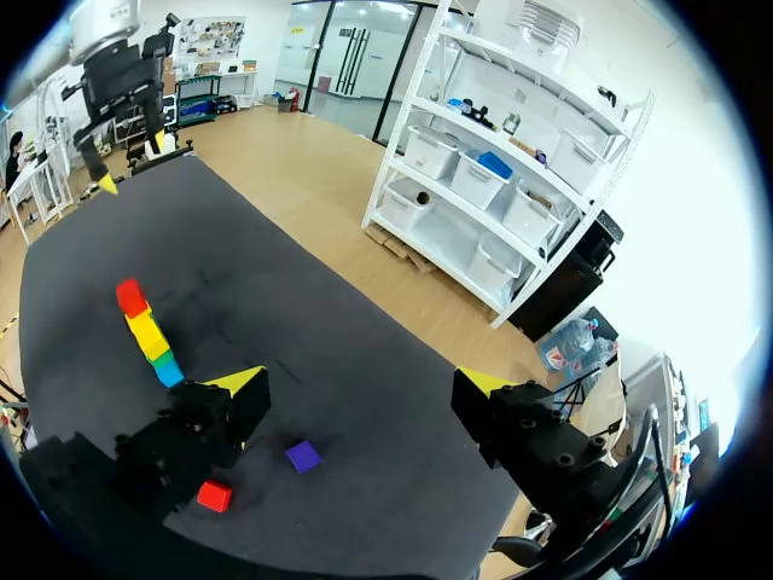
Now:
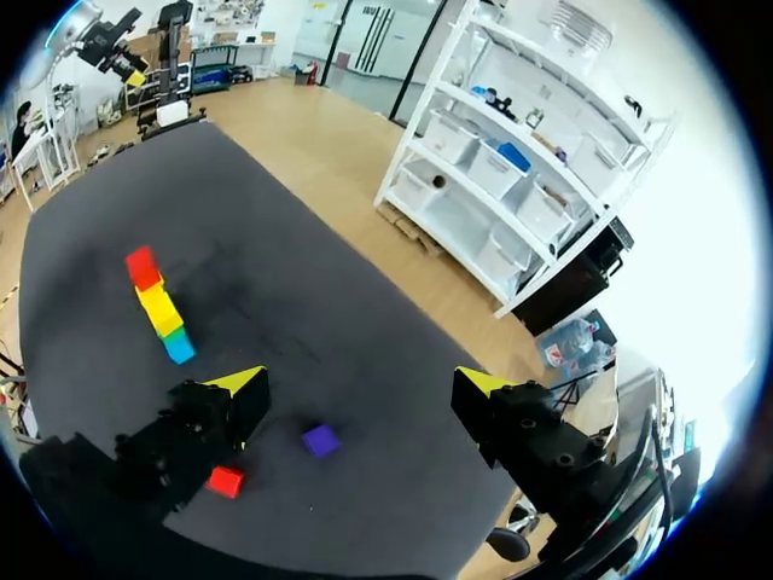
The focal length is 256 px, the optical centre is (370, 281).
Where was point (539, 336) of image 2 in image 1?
[538, 341]
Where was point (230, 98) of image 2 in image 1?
[215, 129]
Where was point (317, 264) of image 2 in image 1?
[296, 288]
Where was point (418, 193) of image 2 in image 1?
[404, 212]
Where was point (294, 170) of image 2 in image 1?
[281, 199]
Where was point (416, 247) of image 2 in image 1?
[406, 265]
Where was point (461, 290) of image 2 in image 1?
[455, 304]
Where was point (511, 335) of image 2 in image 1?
[509, 343]
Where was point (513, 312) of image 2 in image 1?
[510, 320]
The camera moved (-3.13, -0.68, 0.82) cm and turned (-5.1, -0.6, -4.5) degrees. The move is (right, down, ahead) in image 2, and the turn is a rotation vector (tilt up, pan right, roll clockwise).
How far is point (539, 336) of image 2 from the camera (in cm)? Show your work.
Match in image 1: (538, 341)
Lens distortion: too large to triangulate
Depth by eye ≈ 151.3 cm
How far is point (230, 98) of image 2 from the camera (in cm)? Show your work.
Match in image 1: (215, 129)
Lens distortion: too large to triangulate
Depth by eye ≈ 209.4 cm
